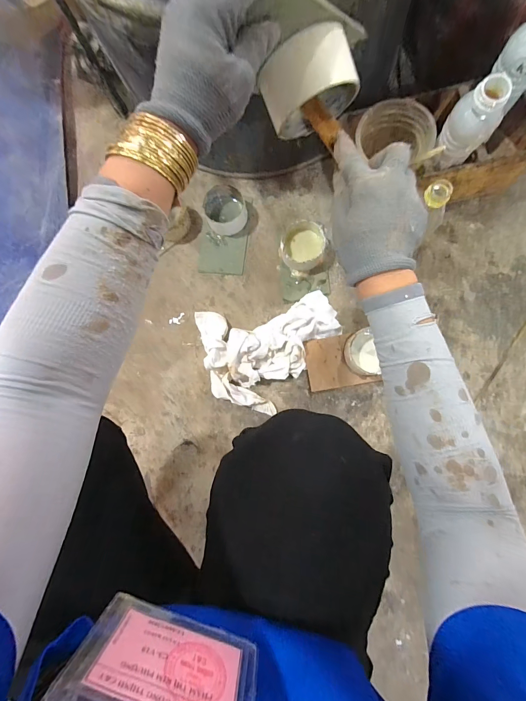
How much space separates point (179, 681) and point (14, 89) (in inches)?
45.16

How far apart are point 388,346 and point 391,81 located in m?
0.69

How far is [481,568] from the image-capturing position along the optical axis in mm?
208

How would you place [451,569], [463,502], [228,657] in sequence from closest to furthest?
[228,657], [451,569], [463,502]

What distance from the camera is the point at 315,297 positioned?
609 mm

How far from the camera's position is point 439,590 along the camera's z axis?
0.22m

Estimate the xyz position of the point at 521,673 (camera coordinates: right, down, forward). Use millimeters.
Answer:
(135, 169, 165)

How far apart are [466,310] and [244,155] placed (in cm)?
51.8

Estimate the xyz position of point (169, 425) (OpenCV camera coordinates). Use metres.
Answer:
(-0.186, 0.149, 0.626)

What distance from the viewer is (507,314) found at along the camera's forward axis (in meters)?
0.58

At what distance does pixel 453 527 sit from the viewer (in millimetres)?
241

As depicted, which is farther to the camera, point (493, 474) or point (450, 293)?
point (450, 293)

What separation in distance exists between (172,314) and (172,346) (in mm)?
67

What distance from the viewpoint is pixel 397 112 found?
0.50 meters

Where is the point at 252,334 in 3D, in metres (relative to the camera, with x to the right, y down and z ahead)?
(-0.019, -0.030, 0.588)

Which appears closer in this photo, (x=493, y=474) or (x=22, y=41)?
(x=493, y=474)

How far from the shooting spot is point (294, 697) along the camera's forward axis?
0.19 m

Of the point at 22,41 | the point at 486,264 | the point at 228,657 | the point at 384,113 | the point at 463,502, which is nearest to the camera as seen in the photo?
the point at 228,657

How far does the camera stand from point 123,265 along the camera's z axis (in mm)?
218

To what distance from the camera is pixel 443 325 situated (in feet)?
1.95

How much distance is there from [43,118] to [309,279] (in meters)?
0.73

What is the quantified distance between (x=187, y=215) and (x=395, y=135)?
1.326ft
